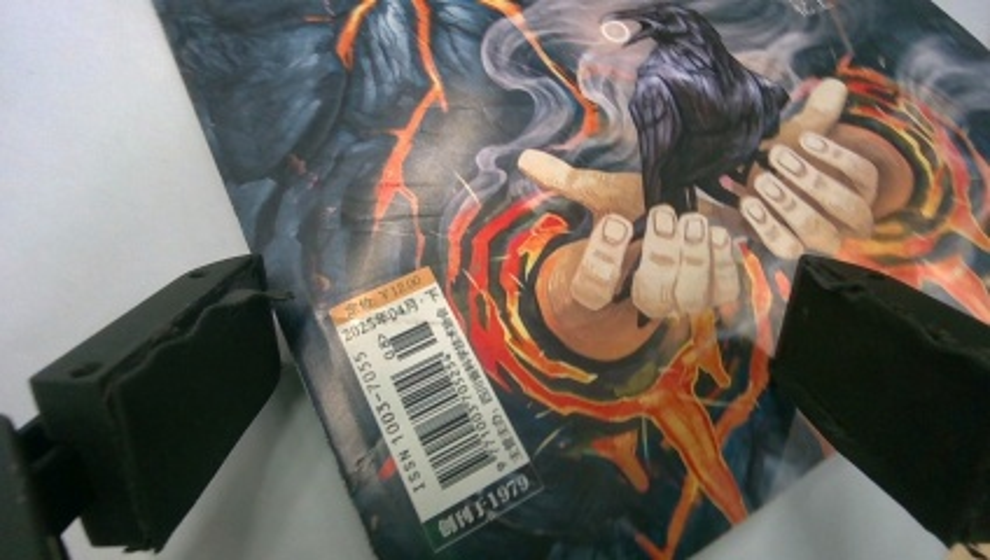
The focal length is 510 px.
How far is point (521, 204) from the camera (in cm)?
10.1
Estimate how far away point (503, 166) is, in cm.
10.4
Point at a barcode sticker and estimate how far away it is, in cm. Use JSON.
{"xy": [465, 472], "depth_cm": 8.5}
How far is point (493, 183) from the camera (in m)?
0.101
